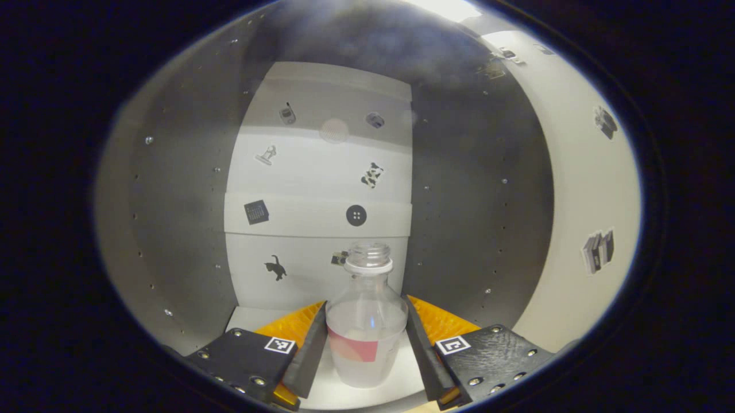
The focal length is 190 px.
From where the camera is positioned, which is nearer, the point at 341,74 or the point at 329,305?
the point at 329,305

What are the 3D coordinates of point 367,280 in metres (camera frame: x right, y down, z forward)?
(0.000, 0.051, 0.108)

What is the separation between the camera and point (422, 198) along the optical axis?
13.76 inches

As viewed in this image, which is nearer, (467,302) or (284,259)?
(467,302)

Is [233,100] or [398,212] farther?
[398,212]

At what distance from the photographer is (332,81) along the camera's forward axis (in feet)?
1.050

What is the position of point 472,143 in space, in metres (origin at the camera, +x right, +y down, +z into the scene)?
(0.162, -0.115, 0.229)

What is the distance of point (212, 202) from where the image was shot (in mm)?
199

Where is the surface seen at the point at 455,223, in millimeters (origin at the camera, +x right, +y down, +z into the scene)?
(140, 26, 265)

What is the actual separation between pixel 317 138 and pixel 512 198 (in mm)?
334

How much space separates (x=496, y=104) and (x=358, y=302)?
316mm

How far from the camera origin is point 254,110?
260 millimetres

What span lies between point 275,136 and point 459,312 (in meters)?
0.465

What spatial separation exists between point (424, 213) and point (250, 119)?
0.401 m

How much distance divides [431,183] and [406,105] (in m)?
0.252

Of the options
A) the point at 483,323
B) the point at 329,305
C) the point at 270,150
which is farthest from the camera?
the point at 270,150

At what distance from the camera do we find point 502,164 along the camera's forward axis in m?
0.183

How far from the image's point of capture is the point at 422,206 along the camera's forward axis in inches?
13.78

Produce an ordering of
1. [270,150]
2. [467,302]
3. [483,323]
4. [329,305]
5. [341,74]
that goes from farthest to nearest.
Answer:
[341,74], [270,150], [467,302], [483,323], [329,305]

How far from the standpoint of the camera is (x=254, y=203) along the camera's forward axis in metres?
0.270

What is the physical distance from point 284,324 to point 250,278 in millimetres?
242

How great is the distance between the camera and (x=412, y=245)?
14.46 inches

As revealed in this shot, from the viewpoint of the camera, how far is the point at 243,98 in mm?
210
